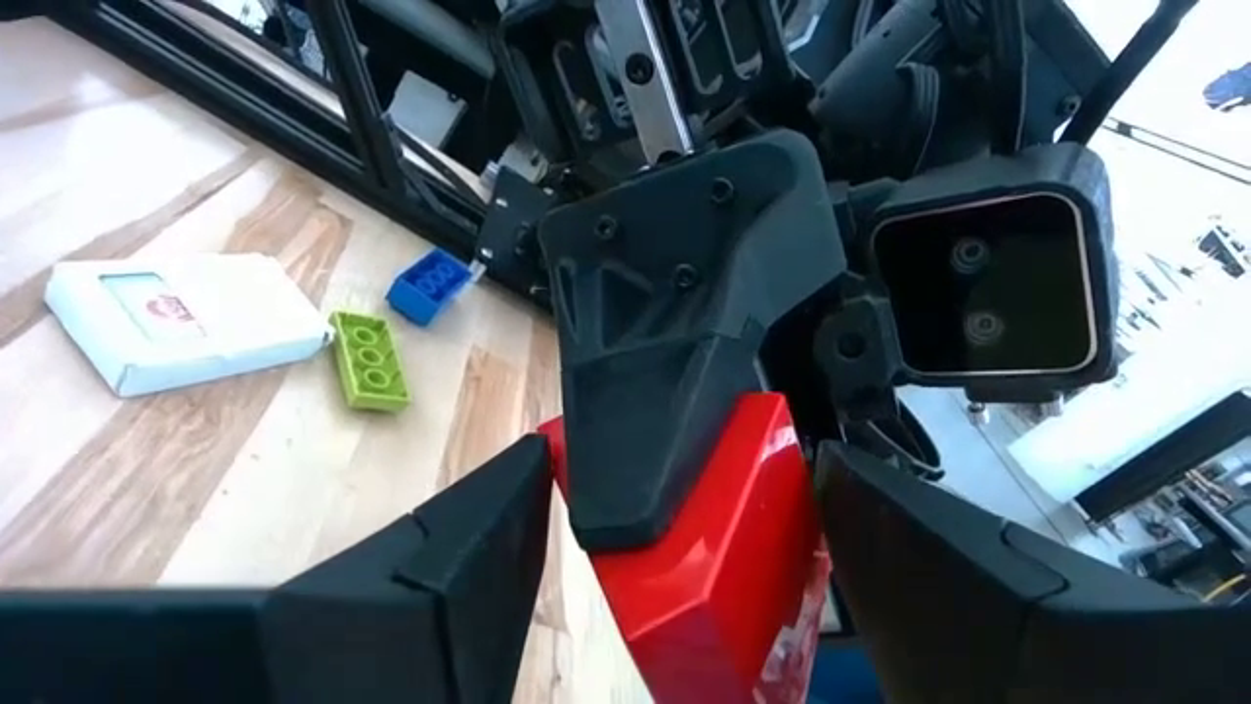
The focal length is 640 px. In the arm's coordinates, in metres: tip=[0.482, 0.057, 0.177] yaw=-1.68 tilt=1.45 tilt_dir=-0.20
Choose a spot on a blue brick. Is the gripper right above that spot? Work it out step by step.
Blue brick: at (432, 280)
Going straight down, the gripper lands at: (686, 462)
Offset right in the picture ≈ -0.058 m
Offset up in the picture ≈ 0.310 m
Picture right, in the arm's axes = (cos(yaw), sin(yaw)) = (cos(-1.68), sin(-1.68)) = (-0.109, -0.994)
Picture up, in the arm's axes = (-sin(yaw), cos(yaw)) = (0.994, -0.109)
Move = offset right × picture right + offset up × picture up = -0.058 × (-0.109, -0.994) + 0.310 × (0.994, -0.109) = (0.314, 0.024) m
Target = tip + move = (0.482, 0.057) + (0.314, 0.024) = (0.796, 0.081) m
Length of the move = √(0.314² + 0.024²) = 0.315 m
Lined up (within 0.02 m)? 0.315 ≥ 0.02, so no
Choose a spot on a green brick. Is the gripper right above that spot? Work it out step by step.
Green brick: at (366, 360)
Going straight down, the gripper lands at: (686, 462)
Offset right in the picture ≈ -0.064 m
Offset up in the picture ≈ 0.219 m
Picture right, in the arm's axes = (cos(yaw), sin(yaw)) = (cos(-1.68), sin(-1.68)) = (-0.109, -0.994)
Picture up, in the arm's axes = (-sin(yaw), cos(yaw)) = (0.994, -0.109)
Move = offset right × picture right + offset up × picture up = -0.064 × (-0.109, -0.994) + 0.219 × (0.994, -0.109) = (0.225, 0.040) m
Target = tip + move = (0.482, 0.057) + (0.225, 0.040) = (0.707, 0.097) m
Length of the move = √(0.225² + 0.040²) = 0.229 m
Lined up (within 0.02 m)? 0.229 ≥ 0.02, so no
